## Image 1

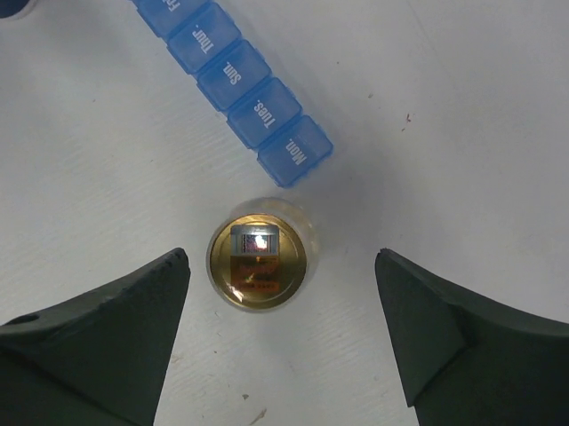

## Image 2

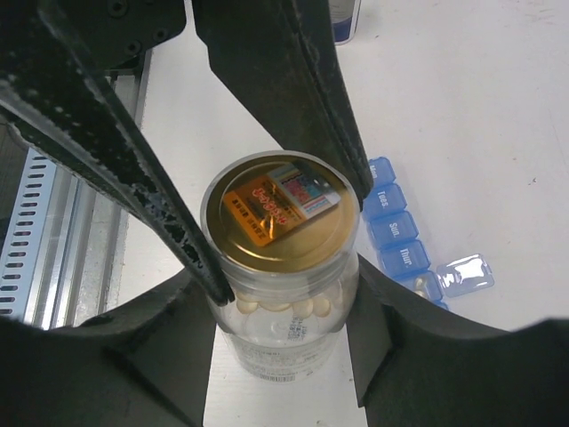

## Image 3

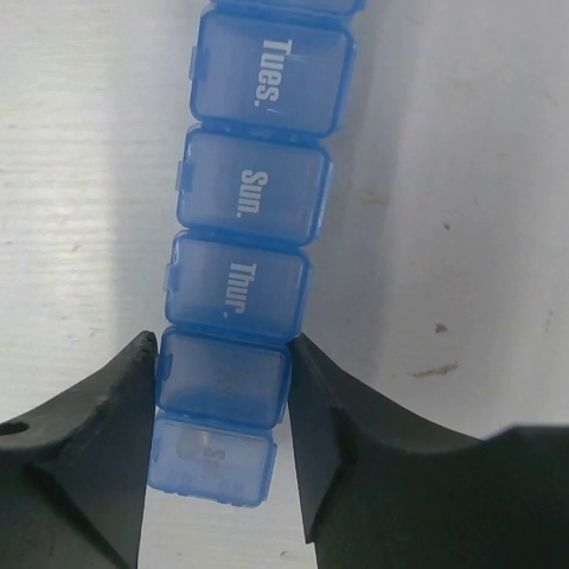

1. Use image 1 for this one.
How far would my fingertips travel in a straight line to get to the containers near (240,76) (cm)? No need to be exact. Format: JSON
{"result_cm": 11}
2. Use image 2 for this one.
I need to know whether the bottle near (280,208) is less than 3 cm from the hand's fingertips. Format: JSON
{"result": false}
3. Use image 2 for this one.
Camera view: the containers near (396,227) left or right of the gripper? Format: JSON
{"result": "right"}
